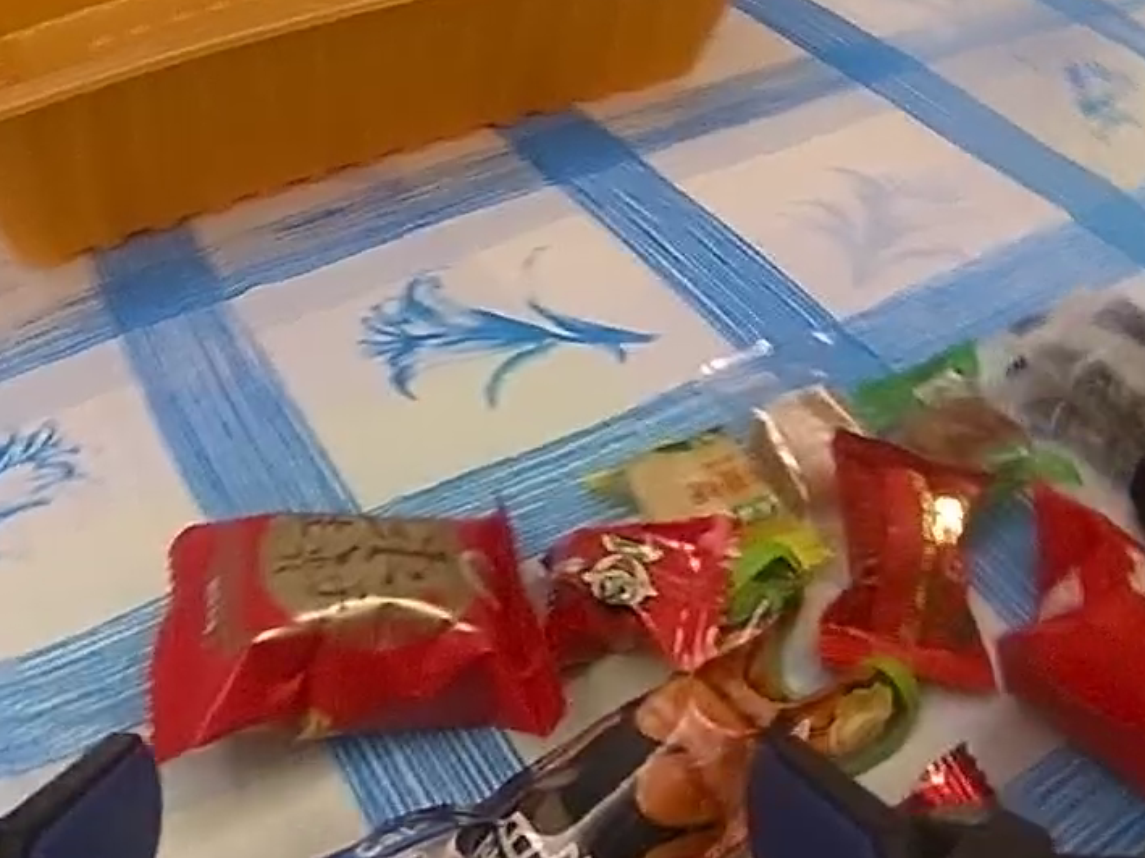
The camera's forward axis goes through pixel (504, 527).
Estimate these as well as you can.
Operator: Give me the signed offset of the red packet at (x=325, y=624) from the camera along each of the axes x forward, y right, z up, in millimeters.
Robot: 184, -20, -25
